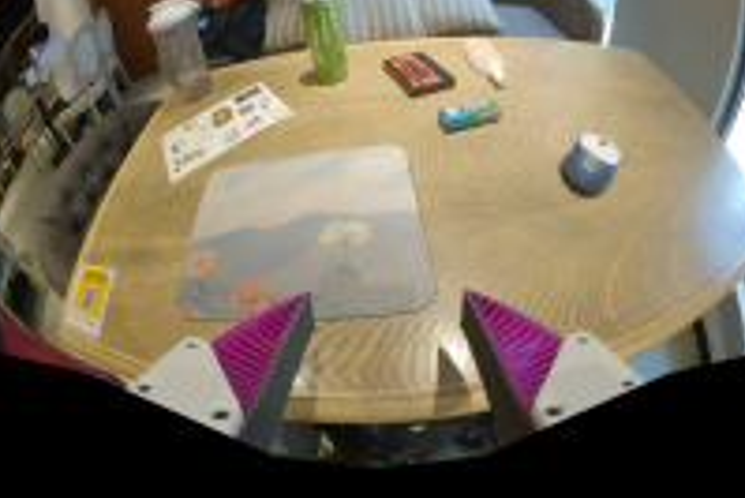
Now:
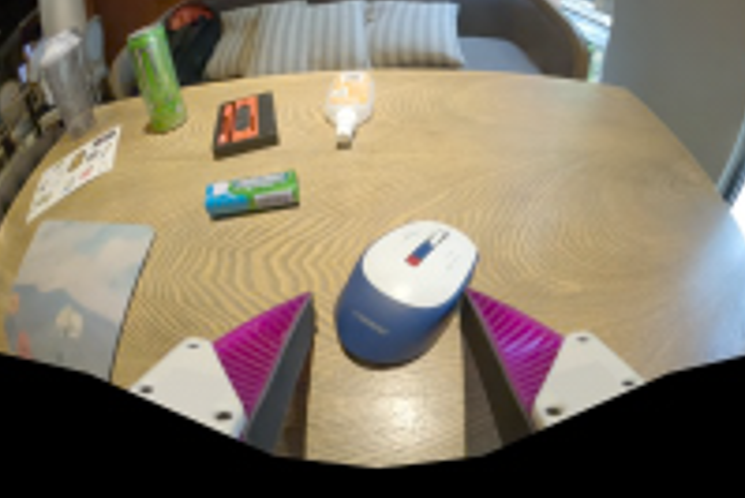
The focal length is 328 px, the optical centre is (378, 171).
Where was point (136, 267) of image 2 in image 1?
[405, 171]
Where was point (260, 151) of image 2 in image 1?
[445, 91]
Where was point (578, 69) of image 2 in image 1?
[595, 33]
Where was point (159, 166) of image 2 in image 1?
[356, 107]
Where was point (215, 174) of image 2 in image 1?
[421, 107]
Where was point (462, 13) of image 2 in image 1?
out of view
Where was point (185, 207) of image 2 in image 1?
[414, 129]
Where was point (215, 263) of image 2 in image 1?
[470, 156]
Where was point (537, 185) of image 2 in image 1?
[609, 108]
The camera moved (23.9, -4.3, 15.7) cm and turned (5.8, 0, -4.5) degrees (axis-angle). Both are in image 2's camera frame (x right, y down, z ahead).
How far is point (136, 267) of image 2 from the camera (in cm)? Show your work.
Match in image 1: (405, 171)
Lens distortion: too large to triangulate
Estimated depth ~ 21.7 cm
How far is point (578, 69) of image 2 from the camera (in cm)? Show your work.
Match in image 1: (595, 33)
Lens distortion: too large to triangulate
Estimated depth ~ 84.4 cm
